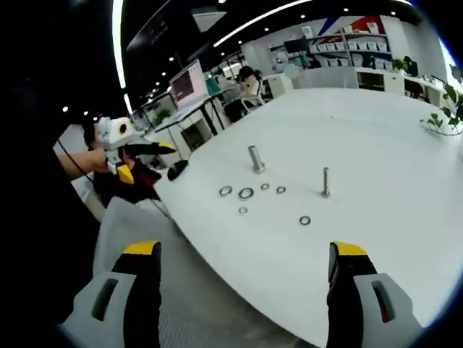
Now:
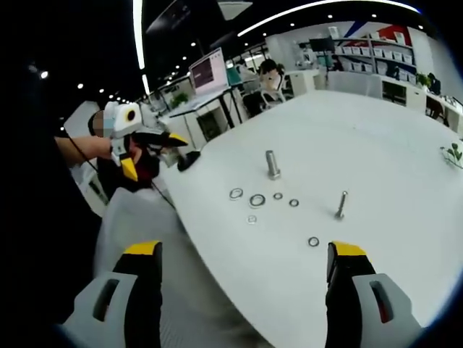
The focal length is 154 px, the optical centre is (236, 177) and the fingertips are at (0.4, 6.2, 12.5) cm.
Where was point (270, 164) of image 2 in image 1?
[254, 159]
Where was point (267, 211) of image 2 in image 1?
[256, 201]
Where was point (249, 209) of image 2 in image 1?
[239, 202]
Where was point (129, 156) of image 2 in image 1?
[125, 164]
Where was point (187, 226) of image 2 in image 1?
[182, 226]
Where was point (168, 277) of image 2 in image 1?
[167, 278]
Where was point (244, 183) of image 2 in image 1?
[232, 180]
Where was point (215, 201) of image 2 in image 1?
[206, 200]
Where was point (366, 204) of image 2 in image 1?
[351, 181]
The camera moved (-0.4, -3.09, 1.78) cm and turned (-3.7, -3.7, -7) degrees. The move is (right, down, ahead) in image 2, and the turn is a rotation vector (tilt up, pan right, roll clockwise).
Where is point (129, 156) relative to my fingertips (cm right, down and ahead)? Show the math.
Match in image 1: (125, 164)
Lens distortion: too large to triangulate
Depth by eye ≈ 25.0 cm
Right of the camera ≈ -21.2 cm
Down from the camera ≈ -4.1 cm
From the fingertips = (right, down, depth) - fingertips = (-21.2, -4.1, 25.0) - (0.4, 6.2, 12.5) = (-21.6, -10.3, 12.5) cm
Between the fingers? no
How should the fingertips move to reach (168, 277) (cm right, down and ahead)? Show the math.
Match in image 1: (167, 278)
Lens distortion: too large to triangulate
Depth by eye ≈ 21.3 cm
Right of the camera ≈ -12.1 cm
Down from the camera ≈ 17.7 cm
From the fingertips = (right, down, depth) - fingertips = (-12.1, 17.7, 21.3) - (0.4, 6.2, 12.5) = (-12.5, 11.5, 8.8) cm
Between the fingers? no
